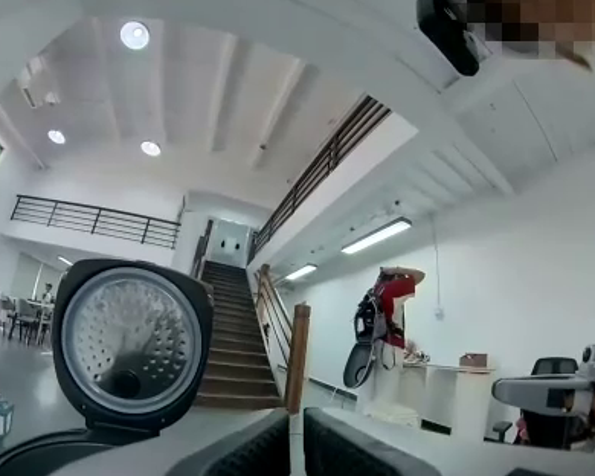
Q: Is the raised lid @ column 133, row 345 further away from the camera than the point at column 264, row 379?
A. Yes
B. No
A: B.
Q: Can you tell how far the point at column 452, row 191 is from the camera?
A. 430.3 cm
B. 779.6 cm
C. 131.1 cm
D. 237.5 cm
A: D.
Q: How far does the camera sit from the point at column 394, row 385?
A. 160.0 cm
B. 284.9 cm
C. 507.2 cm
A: A.
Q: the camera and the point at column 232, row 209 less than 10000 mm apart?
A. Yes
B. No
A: A.
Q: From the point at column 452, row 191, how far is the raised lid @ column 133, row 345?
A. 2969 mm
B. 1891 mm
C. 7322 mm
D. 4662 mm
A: A.
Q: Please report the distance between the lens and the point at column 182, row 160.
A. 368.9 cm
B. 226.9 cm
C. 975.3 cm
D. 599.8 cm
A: D.
